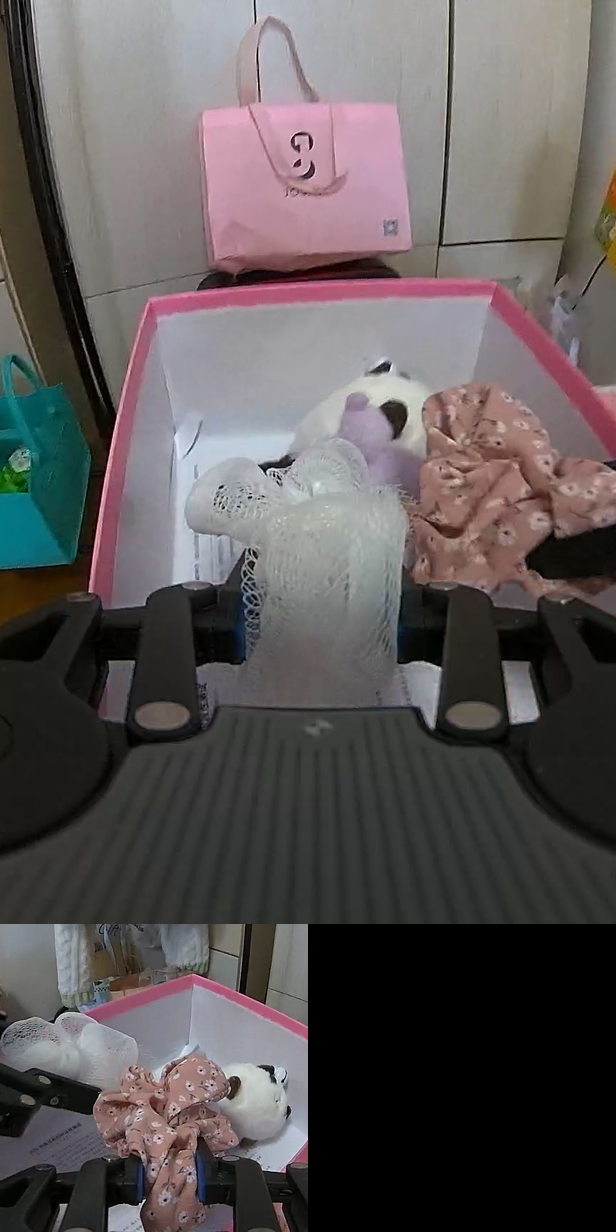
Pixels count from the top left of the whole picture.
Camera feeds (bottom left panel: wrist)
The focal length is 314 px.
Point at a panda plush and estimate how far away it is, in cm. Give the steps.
Location: (256, 1102)
Opposite edges: (247, 1139), (255, 1064)
Apparent size = sqrt((255 - 247)^2 + (1139 - 1064)^2) = 75 px
Physical size: about 6.5 cm
Depth = focal length * physical size / apparent size = 314 * 6.5 / 75 = 27.2 cm
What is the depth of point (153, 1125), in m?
0.12
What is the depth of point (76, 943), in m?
0.86
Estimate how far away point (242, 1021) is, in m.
0.30
